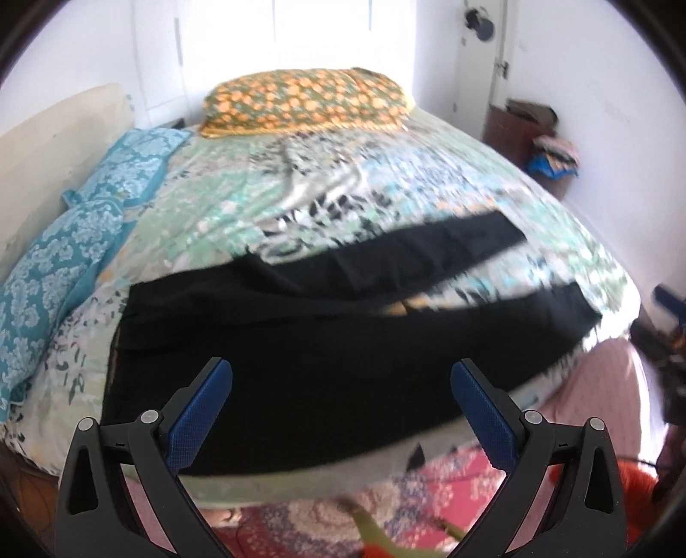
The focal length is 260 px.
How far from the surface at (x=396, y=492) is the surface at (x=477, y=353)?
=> Roughly 513 millimeters.
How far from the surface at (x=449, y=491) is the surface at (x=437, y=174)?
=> Roughly 965 millimeters.
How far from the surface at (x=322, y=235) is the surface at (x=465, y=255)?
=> Roughly 308 millimeters.
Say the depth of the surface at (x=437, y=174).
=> That's 749 millimeters.
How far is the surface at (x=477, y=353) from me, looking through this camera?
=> Roughly 352 millimeters.
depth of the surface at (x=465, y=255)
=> It's about 499 millimeters away.
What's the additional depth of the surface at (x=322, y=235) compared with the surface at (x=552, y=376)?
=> About 247 millimeters further away.
